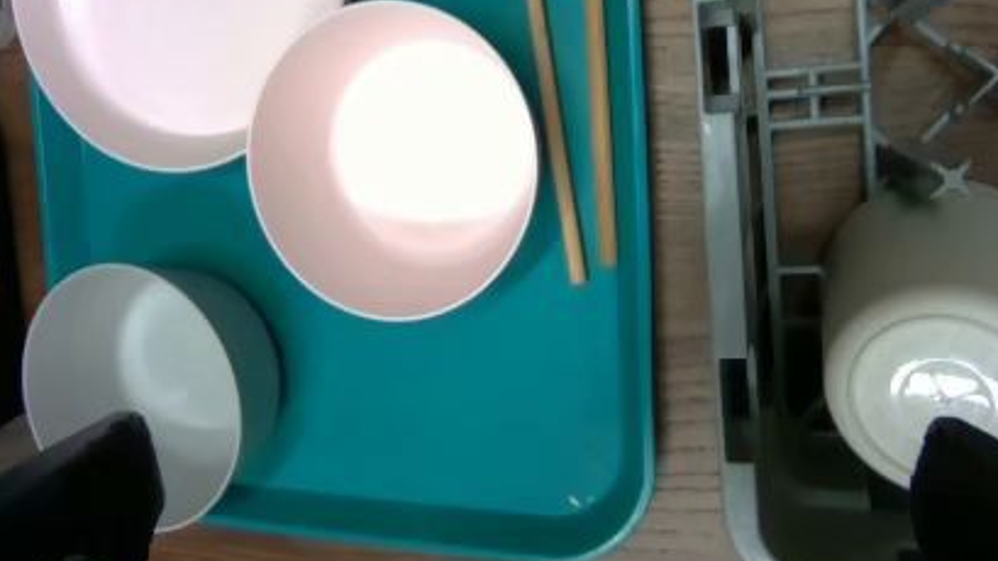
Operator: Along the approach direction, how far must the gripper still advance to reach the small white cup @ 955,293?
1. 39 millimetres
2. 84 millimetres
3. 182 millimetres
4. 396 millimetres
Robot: 2
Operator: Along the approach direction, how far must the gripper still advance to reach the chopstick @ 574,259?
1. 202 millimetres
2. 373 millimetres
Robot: 1
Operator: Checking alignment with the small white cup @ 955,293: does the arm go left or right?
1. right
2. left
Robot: 1
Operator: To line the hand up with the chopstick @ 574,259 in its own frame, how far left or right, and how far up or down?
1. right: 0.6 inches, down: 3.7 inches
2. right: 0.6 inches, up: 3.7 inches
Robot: 1
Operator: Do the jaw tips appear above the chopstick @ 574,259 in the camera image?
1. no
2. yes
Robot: 1
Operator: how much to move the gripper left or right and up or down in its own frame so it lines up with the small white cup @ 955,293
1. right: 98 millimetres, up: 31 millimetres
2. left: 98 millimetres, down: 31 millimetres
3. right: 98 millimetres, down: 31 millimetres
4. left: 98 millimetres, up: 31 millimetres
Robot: 3
